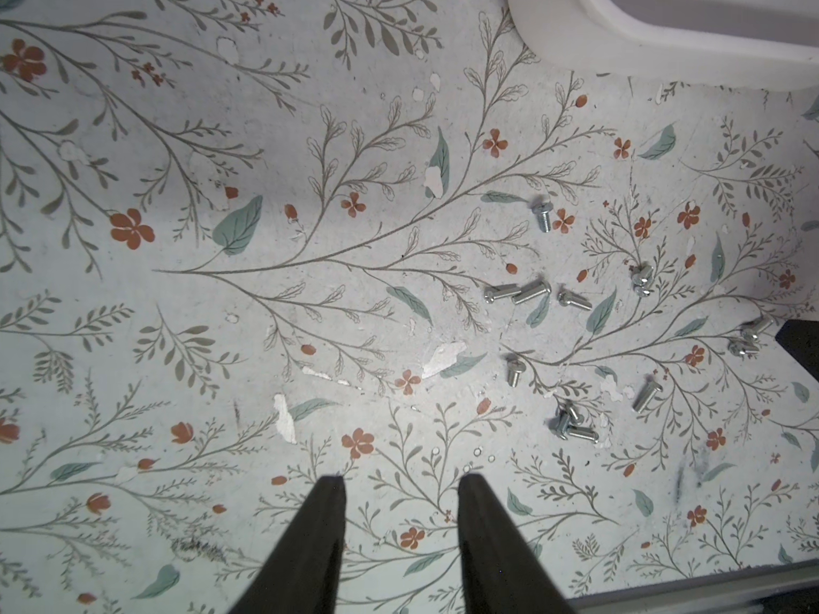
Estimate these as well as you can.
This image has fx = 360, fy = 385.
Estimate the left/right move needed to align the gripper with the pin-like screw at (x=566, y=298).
Right: 9.6 cm
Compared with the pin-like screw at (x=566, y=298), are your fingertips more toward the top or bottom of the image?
Bottom
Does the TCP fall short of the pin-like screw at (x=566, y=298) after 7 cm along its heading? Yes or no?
Yes
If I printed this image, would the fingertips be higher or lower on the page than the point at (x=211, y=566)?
Higher
